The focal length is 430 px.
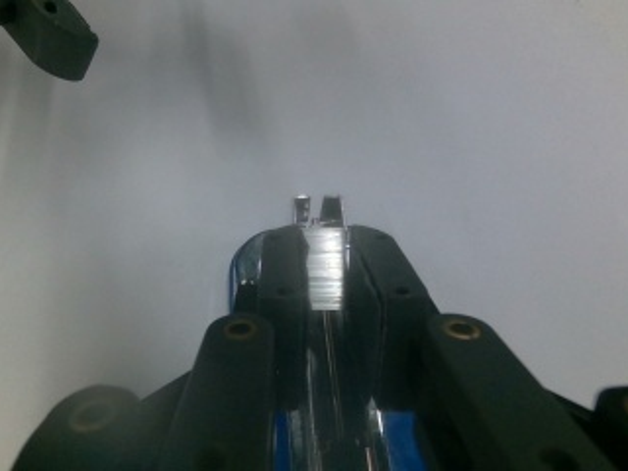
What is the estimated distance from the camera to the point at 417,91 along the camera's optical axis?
0.21 m

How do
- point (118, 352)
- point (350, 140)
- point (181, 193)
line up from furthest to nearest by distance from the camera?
point (350, 140), point (181, 193), point (118, 352)

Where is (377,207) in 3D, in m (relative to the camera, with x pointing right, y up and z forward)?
(0.025, 0.011, 0.174)

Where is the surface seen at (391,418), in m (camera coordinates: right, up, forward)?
(0.014, -0.033, 0.077)

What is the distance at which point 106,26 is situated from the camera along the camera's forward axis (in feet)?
0.74

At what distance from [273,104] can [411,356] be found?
15.5cm

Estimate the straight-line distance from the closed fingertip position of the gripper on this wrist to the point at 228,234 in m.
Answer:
0.06

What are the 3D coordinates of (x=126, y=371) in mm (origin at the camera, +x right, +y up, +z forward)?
(-61, -44, 135)

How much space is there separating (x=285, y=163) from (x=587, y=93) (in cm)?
15.4

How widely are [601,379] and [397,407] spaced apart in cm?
10.5

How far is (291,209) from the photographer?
17.1 centimetres

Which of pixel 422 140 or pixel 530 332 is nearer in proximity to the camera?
pixel 530 332

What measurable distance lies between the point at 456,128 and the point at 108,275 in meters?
0.16

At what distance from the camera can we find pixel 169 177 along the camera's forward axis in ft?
0.58

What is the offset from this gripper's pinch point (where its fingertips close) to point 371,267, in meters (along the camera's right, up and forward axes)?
(0.010, 0.000, -0.030)

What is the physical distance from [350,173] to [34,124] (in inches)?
5.73

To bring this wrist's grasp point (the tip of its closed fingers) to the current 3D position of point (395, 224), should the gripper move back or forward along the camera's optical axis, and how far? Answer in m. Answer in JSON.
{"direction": "forward", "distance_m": 0.057}

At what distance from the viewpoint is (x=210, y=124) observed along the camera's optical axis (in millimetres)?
192

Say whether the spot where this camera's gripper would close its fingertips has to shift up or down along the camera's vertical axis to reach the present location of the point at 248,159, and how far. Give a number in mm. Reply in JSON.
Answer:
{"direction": "up", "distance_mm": 39}

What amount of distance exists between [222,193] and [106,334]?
0.07 metres

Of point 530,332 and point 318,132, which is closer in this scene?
point 530,332

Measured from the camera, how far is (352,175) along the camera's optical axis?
181 mm

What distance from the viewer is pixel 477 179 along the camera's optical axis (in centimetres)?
18.4

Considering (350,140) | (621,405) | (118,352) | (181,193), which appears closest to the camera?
(621,405)

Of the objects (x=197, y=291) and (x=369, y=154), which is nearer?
(x=197, y=291)

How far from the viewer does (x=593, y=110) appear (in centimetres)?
21.0

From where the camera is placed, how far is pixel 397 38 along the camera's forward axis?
23.1 centimetres
